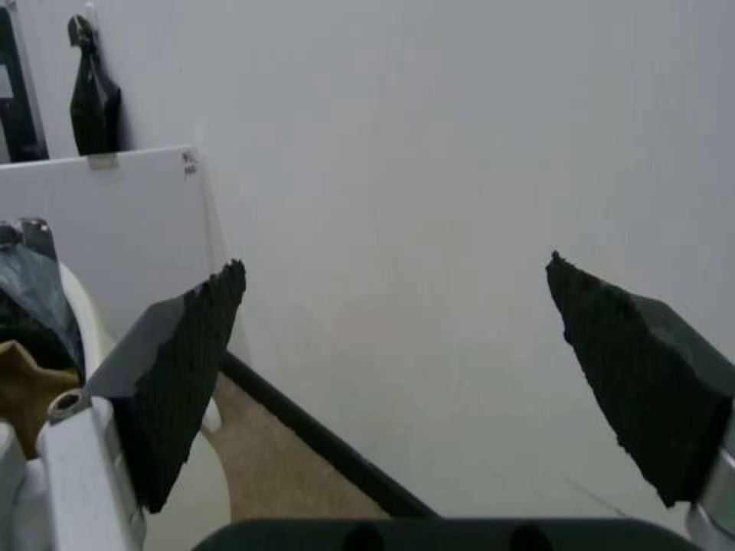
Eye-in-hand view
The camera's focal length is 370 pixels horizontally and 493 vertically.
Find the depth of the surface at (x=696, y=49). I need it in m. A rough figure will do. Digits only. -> 0.28
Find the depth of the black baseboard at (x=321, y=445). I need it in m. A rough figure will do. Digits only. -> 0.72
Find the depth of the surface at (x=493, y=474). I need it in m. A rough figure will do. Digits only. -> 0.49
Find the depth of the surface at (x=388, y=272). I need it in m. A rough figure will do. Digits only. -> 0.53
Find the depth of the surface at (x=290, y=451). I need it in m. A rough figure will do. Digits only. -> 0.74
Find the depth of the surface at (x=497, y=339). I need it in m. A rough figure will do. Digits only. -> 0.44
